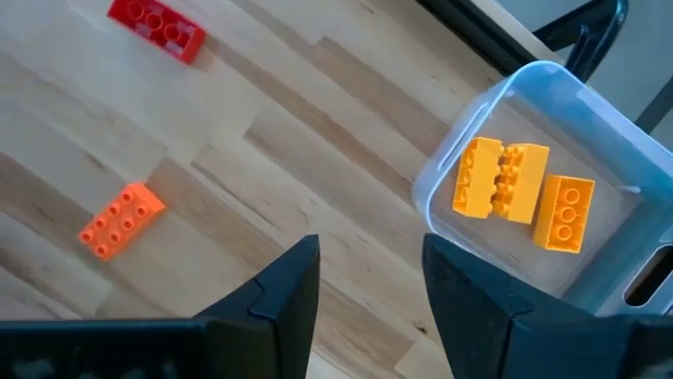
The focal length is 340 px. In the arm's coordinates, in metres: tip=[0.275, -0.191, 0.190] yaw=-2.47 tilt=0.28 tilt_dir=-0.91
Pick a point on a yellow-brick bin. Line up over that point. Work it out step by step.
Yellow-brick bin: at (526, 85)
Going straight down, the gripper lands at: (353, 194)
Gap right in the picture ≈ 0.136 m
Gap up in the picture ≈ 0.090 m
Picture right, in the arm's axes = (cos(yaw), sin(yaw)) = (cos(-2.47), sin(-2.47)) = (-0.783, -0.622)
Picture up, in the arm's axes = (-sin(yaw), cos(yaw)) = (0.622, -0.783)
Move = gap right * picture right + gap up * picture up = 0.136 * (-0.783, -0.622) + 0.090 * (0.622, -0.783) = (-0.051, -0.155) m
Target = tip + move = (0.275, -0.191) + (-0.051, -0.155) = (0.224, -0.346) m
Distance to move = sqrt((-0.051)^2 + (-0.155)^2) = 0.163 m
Lined up already (within 0.02 m)? 0.163 >= 0.02, so no
